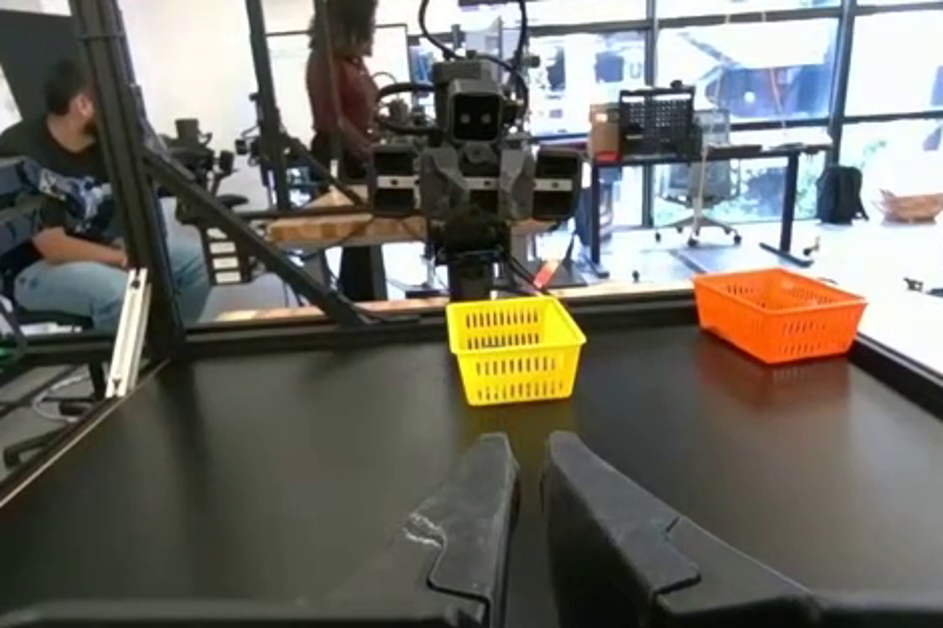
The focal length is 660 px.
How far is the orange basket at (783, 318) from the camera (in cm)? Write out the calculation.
True span ≈ 15.2 cm
Opposite edges: (701, 316), (861, 316)
Span in pixels = 861 − 701 = 160 px
Distance from the camera = focal length × true span / span in pixels = 660 × 15.2 / 160 = 62.7 cm
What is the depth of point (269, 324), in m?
0.769
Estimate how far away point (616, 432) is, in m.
0.506
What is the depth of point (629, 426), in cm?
51.6
